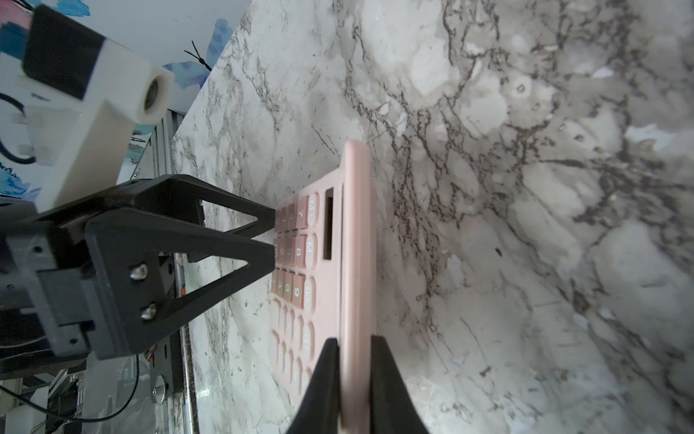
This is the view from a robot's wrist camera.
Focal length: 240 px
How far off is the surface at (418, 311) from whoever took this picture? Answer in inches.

Roughly 5.3 inches from the viewpoint.

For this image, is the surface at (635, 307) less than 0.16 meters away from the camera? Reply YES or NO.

YES

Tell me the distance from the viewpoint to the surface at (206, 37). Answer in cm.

36.3 centimeters.

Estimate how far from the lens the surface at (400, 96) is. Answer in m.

It's roughly 0.156 meters from the lens.

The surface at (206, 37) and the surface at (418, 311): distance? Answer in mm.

Best guess: 453 millimeters.

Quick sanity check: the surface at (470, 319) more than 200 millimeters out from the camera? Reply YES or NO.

NO

